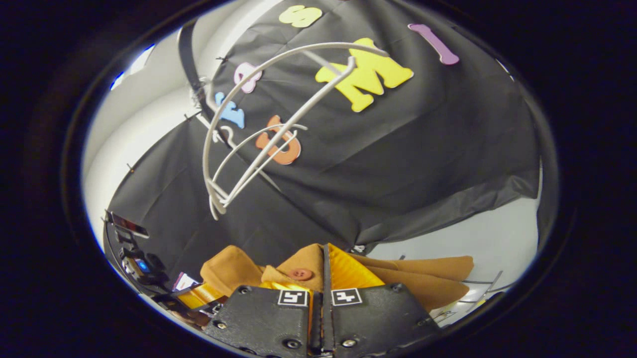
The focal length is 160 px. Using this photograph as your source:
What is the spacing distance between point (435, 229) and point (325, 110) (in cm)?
117.7

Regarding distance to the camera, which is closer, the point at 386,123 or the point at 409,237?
the point at 386,123

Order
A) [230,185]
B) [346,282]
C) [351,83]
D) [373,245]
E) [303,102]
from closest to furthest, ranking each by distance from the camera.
[346,282] → [351,83] → [303,102] → [230,185] → [373,245]

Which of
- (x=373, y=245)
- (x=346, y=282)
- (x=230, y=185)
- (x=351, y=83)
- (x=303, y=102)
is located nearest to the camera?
(x=346, y=282)

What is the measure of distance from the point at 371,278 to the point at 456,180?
963 millimetres

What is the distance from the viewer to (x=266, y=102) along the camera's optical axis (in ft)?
2.63

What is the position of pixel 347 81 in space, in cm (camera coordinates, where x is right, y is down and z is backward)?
(11.8, -51.0, -56.6)

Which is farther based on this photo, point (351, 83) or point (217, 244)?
point (217, 244)

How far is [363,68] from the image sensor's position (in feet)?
1.64

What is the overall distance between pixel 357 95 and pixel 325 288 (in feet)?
2.43

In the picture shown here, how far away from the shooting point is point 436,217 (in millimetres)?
901

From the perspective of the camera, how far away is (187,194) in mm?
897

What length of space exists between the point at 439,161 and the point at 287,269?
0.86 metres

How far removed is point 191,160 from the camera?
81.2 centimetres

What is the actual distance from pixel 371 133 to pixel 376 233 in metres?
0.86

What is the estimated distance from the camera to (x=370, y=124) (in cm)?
66.1

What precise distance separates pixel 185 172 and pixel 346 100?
1.16 m

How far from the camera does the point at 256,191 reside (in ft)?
2.98

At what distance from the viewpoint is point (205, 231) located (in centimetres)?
99.2

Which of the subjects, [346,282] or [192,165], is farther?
[192,165]

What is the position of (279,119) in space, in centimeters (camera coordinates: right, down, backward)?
(-23.1, -41.4, -82.7)

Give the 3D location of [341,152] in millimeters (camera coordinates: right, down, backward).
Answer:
(110, -177, -812)

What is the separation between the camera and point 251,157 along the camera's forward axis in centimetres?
110.2
